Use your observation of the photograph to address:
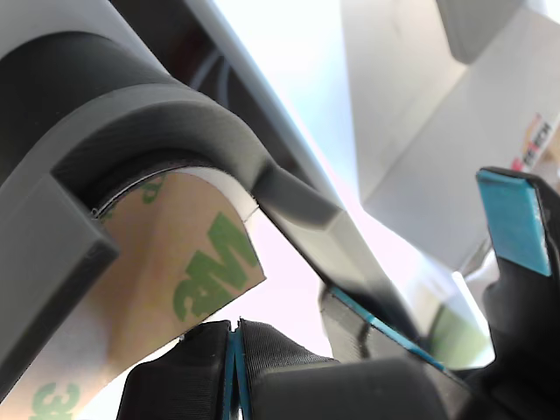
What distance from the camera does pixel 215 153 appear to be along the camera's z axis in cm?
12.2

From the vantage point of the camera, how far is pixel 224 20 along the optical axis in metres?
0.23

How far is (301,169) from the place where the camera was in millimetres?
307

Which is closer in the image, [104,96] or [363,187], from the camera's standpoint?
[104,96]

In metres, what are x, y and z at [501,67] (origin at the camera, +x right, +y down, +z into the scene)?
(0.137, -0.101, 0.355)

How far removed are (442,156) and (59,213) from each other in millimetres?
288

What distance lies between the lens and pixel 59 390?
4.47 inches

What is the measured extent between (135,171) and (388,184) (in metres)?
0.26

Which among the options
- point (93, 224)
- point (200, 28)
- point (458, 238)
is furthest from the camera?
point (458, 238)

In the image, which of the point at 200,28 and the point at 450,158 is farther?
the point at 450,158

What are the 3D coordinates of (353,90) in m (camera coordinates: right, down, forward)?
(0.032, -0.067, 0.299)

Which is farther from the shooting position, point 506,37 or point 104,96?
point 506,37

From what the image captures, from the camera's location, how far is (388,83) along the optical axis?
0.32 metres

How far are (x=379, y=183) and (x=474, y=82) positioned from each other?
0.09 metres

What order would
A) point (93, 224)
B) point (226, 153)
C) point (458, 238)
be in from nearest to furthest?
1. point (93, 224)
2. point (226, 153)
3. point (458, 238)

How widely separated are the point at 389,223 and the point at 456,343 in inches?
9.87

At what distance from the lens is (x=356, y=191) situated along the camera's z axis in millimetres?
343

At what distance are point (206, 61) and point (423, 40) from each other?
141 millimetres

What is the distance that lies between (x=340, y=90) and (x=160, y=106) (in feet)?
0.65

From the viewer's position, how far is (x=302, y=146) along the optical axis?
29.7 cm

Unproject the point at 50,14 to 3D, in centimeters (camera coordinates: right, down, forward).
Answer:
(-6.2, -5.4, 13.5)

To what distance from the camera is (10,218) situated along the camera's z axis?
0.309ft

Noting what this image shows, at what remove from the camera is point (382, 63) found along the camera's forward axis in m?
0.30
